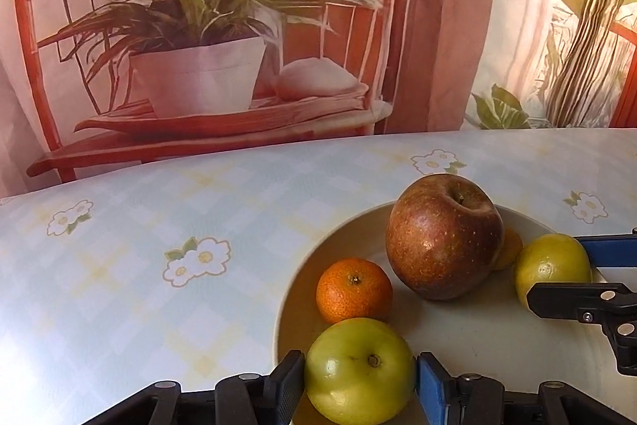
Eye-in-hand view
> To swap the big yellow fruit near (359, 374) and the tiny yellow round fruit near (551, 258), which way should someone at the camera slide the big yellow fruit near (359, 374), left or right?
Right.
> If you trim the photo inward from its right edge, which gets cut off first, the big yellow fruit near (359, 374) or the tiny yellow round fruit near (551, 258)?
The tiny yellow round fruit.
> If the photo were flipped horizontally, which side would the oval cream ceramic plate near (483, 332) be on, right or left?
Left.
